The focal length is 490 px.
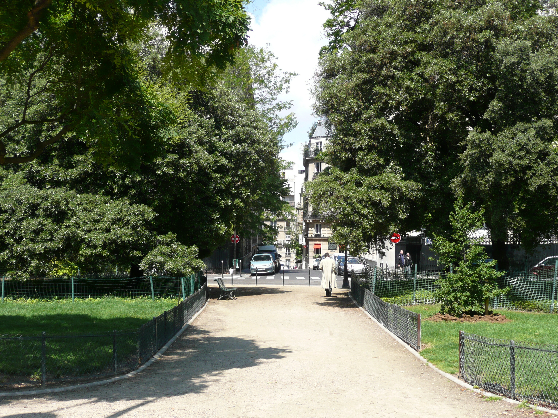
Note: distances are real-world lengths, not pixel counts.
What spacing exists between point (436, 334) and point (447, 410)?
5.07 meters

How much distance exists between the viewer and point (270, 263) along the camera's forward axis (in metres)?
39.8

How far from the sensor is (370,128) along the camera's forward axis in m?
19.0

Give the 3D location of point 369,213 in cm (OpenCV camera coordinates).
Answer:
(332, 16, 1808)

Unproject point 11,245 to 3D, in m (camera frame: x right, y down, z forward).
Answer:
(-9.90, 1.34, 18.12)

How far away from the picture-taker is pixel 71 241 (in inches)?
720

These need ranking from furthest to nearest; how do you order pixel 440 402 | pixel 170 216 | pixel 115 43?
pixel 170 216 → pixel 115 43 → pixel 440 402

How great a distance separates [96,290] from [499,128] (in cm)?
1637

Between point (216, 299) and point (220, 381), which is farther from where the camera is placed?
point (216, 299)

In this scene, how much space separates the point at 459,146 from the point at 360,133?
161 inches

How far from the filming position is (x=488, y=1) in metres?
18.6

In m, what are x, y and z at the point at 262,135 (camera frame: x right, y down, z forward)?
(-0.77, -3.46, 22.98)

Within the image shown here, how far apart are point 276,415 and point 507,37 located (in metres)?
16.4

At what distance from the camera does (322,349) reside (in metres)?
11.0

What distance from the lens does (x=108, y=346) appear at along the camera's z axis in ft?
27.9

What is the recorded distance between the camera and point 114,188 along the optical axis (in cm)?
2005

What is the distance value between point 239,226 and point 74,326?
46.4 ft

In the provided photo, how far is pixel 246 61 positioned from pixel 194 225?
15262mm

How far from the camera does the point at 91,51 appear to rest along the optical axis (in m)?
9.47

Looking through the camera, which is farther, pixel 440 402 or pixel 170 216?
pixel 170 216

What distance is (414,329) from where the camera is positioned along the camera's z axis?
10633 mm

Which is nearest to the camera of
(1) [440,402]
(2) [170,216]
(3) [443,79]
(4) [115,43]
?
(1) [440,402]
